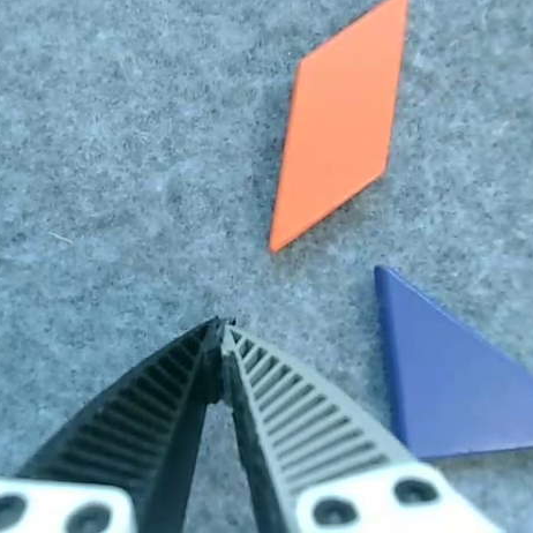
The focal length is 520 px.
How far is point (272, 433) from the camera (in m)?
0.088
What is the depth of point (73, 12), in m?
0.138
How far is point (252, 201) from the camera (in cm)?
13.4
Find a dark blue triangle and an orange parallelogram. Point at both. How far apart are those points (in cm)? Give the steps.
Dark blue triangle: at (459, 383), depth ~ 12.1 cm
Orange parallelogram: at (342, 119), depth ~ 12.5 cm
Gap across the image ~ 6.8 cm
Depth gap = 12.5 - 12.1 = 0.4 cm
Distance = sqrt(gap across the image**2 + depth gap**2) = sqrt(6.8**2 + 0.4**2) = 6.8 cm
